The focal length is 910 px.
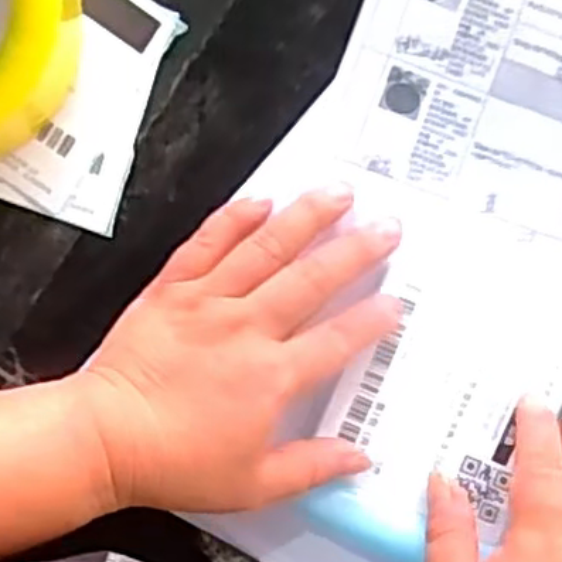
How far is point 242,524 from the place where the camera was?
16.47 inches

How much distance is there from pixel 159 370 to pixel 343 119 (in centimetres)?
14.2

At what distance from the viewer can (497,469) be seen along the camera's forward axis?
1.360 ft

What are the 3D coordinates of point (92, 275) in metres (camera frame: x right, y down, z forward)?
(-0.086, -0.001, 0.423)

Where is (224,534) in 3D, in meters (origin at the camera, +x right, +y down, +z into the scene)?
(-0.027, 0.119, 0.418)

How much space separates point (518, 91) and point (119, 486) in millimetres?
245

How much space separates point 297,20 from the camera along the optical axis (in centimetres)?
42.3

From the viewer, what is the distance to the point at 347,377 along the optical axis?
1.374 ft

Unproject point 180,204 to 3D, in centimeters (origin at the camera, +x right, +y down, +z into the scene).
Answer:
(-4.6, -3.3, 42.5)

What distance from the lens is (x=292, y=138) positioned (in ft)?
1.39

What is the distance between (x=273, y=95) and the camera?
16.70 inches

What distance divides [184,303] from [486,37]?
6.96 inches

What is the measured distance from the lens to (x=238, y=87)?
16.71 inches

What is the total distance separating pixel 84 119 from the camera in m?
0.42

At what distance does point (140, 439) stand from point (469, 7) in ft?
0.77

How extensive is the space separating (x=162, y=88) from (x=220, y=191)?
0.169ft

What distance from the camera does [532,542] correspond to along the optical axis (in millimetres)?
361
